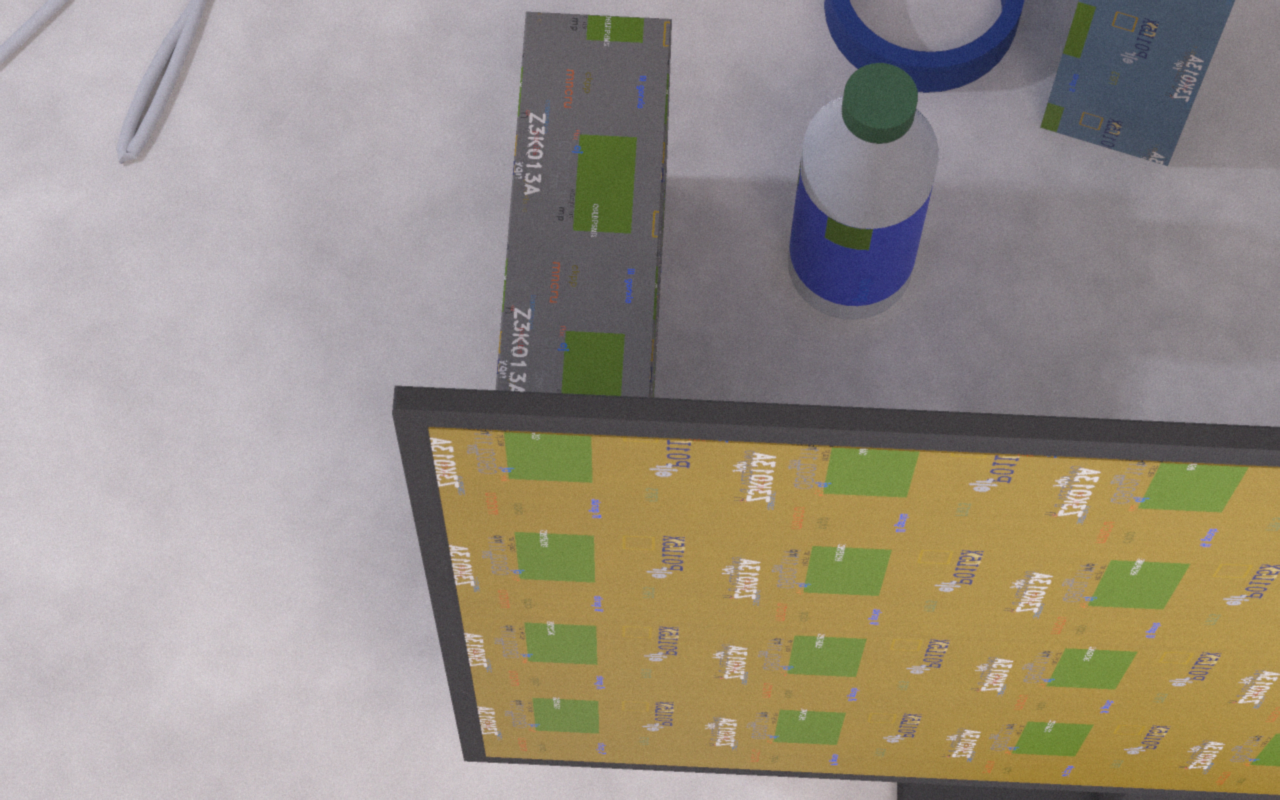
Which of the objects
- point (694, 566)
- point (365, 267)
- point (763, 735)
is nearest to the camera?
point (694, 566)

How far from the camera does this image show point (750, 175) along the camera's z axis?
1.25m

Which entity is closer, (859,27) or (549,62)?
(549,62)

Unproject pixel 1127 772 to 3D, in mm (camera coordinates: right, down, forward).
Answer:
(179, 136, 993)

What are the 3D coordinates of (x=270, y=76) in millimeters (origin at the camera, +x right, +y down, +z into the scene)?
(-173, -152, 1270)

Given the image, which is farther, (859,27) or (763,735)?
(859,27)

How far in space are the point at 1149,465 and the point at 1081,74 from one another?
52.9cm

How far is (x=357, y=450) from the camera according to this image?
47.21 inches

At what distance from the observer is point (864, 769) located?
100.7 cm

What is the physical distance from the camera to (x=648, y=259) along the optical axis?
42.29 inches

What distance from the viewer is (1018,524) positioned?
754 millimetres

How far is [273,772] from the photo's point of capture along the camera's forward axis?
1144 mm

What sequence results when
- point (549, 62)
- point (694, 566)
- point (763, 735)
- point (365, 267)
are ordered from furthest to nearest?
1. point (365, 267)
2. point (549, 62)
3. point (763, 735)
4. point (694, 566)

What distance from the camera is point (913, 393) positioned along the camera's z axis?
121.1 cm

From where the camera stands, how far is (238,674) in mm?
1160

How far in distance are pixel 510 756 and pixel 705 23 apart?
419mm

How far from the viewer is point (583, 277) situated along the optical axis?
3.513 feet

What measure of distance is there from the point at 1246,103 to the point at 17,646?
612 millimetres

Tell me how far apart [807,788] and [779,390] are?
18.2 cm

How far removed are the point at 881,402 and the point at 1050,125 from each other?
6.29 inches

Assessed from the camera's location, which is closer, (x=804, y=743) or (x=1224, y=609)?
(x=1224, y=609)

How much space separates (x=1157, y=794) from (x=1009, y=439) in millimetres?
365

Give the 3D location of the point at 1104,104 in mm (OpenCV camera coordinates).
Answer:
(210, -133, 1224)
